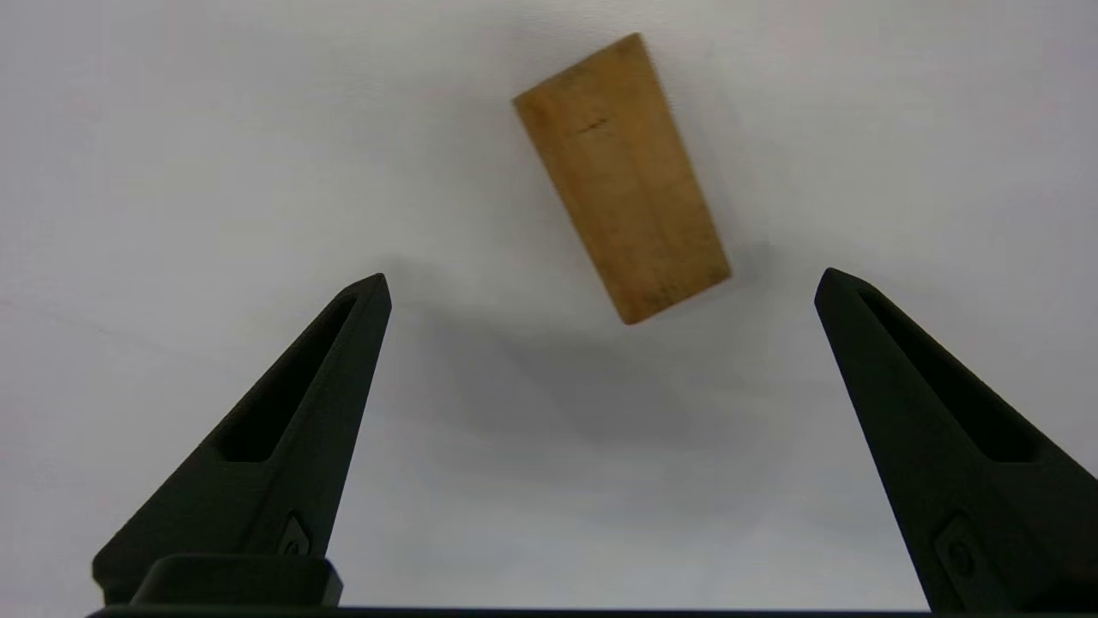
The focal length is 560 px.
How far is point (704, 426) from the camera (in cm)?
19.8
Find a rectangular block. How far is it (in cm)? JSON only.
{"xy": [593, 112], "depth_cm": 13.1}
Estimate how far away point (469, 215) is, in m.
0.161
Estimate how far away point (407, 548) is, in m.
0.208
